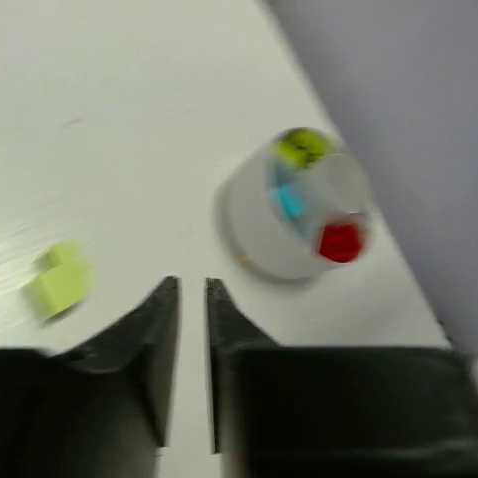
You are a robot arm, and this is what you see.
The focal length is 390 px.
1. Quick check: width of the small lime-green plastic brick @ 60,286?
3.1 centimeters
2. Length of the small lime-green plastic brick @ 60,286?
5.1 centimeters
